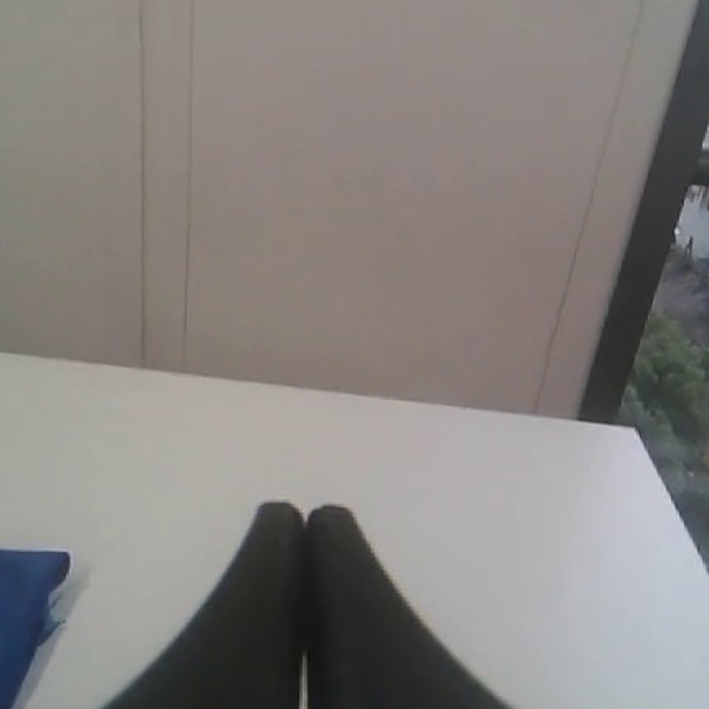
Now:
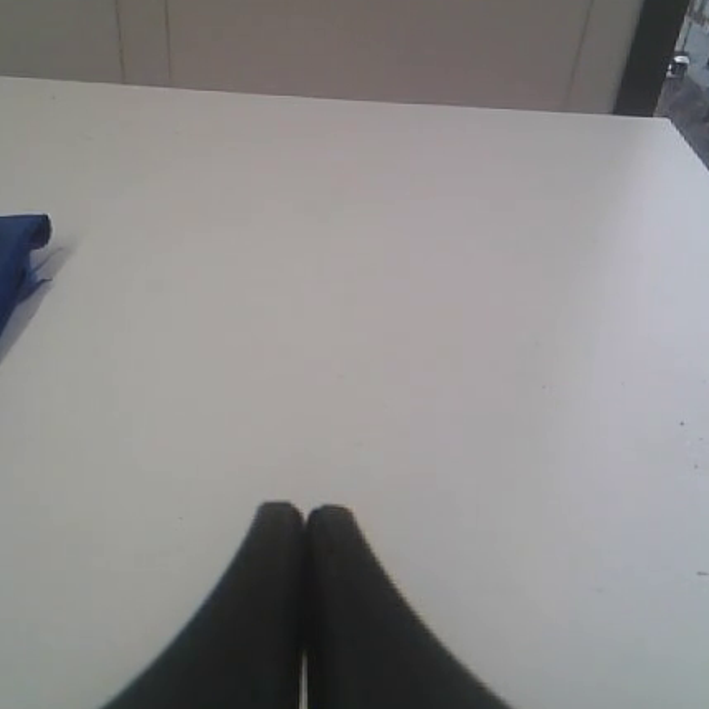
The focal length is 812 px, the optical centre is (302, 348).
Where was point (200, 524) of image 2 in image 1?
out of view
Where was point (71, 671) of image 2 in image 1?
out of view
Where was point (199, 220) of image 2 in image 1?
[202, 546]
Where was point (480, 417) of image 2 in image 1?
out of view
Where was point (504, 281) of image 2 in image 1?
[480, 632]
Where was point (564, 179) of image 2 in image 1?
[535, 501]
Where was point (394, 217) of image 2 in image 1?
[380, 546]
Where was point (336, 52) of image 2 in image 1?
[332, 332]
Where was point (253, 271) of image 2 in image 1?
hidden
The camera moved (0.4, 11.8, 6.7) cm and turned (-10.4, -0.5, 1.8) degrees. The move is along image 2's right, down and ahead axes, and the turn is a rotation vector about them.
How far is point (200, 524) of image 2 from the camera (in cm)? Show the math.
Same point in image 1: out of view, so can't triangulate
Estimated depth ≈ 31.9 cm
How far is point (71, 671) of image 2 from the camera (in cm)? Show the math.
Same point in image 1: out of view, so can't triangulate
Estimated depth ≈ 26.8 cm
